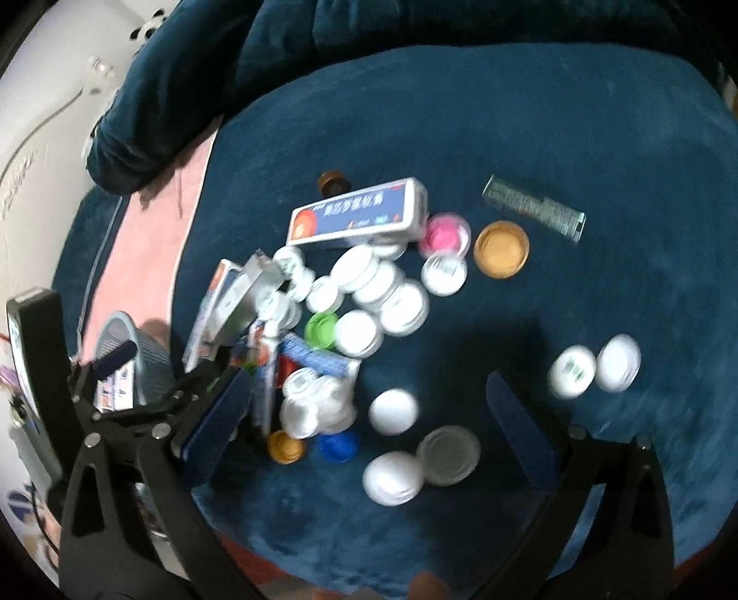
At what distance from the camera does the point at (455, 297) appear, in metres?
approximately 0.197 metres
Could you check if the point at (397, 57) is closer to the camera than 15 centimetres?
no
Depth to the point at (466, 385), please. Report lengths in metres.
approximately 0.178 metres
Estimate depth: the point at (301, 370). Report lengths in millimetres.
approximately 218 millimetres
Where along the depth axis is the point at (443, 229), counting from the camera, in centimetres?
approximately 20.9 centimetres
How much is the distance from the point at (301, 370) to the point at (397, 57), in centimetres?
approximately 43.4 centimetres
